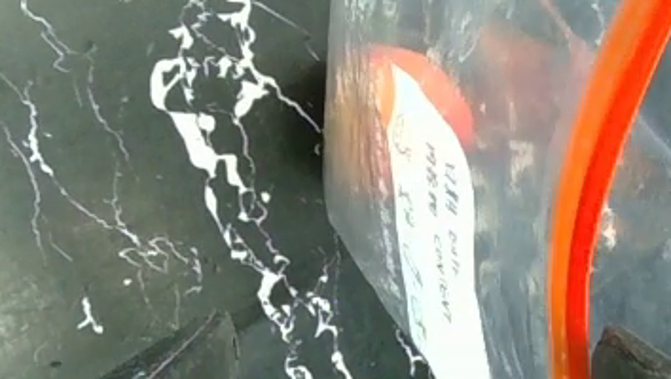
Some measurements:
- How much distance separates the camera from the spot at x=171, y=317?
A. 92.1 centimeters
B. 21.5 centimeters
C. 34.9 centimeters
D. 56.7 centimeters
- C
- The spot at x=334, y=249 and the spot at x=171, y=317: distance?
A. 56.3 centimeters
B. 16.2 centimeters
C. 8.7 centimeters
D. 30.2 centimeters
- C
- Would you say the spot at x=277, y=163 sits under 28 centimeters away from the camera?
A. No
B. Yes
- A
